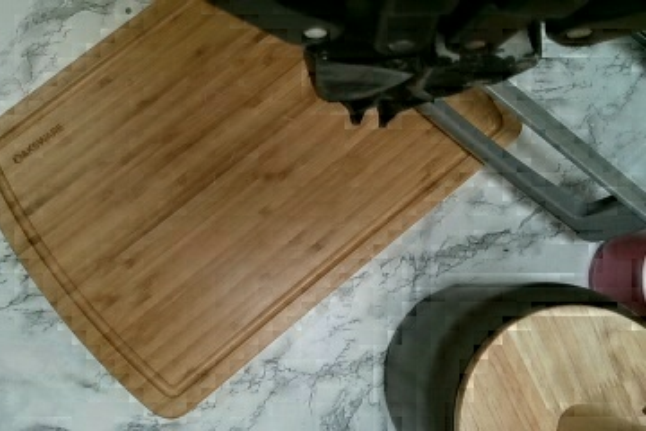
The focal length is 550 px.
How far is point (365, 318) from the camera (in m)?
0.477
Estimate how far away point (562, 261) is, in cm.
48.5
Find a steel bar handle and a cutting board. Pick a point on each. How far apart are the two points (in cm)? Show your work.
Steel bar handle: pixel (532, 169), depth: about 46.2 cm
Cutting board: pixel (226, 207), depth: about 47.0 cm
Difference in the image plane: about 25.6 cm
Depth difference = 47.0 - 46.2 = 0.8 cm
Total distance = sqrt(difference in the image plane^2 + depth difference^2) = sqrt(25.6^2 + 0.8^2) = 25.6 cm
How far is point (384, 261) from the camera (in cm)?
48.5
